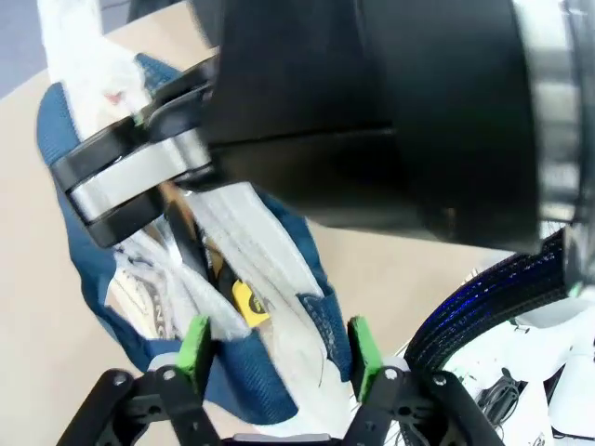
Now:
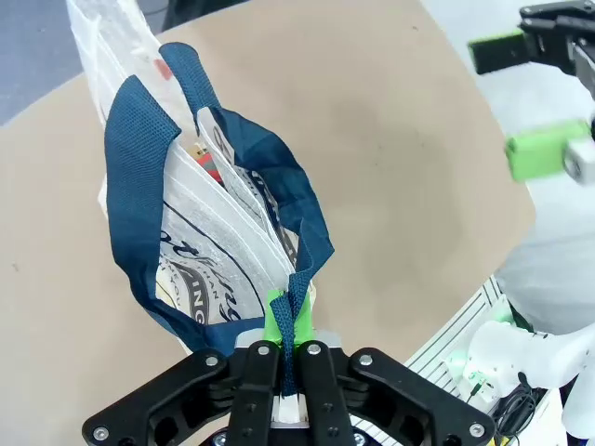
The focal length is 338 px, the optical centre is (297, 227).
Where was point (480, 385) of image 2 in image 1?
[462, 377]
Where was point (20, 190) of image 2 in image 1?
out of view
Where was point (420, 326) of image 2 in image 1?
[401, 324]
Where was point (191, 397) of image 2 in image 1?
on the gripper
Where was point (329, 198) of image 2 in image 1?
hidden
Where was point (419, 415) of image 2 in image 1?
on the gripper
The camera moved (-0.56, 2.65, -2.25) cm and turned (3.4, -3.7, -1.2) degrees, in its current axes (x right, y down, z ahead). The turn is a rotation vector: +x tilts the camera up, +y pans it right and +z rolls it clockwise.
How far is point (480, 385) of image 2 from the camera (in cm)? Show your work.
Same point in image 1: (462, 377)
Lens distortion: too large to triangulate
Depth ≈ 56.8 cm
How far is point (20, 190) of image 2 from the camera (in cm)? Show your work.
Same point in image 1: out of view, so can't triangulate
Depth ≈ 32.6 cm
